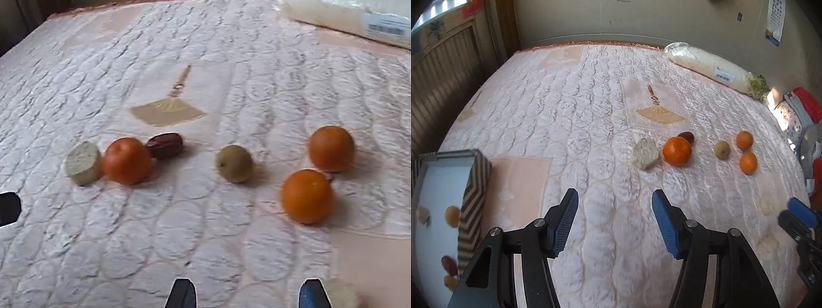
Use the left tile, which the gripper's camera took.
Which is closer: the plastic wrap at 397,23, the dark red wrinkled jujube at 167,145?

the dark red wrinkled jujube

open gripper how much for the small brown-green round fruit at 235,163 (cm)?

2.6 centimetres

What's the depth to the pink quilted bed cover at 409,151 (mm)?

243 millimetres

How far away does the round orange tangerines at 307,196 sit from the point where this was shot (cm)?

19.7 centimetres

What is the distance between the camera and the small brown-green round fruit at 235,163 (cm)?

22.4 centimetres

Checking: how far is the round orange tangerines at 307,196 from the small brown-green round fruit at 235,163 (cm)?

5.4 centimetres

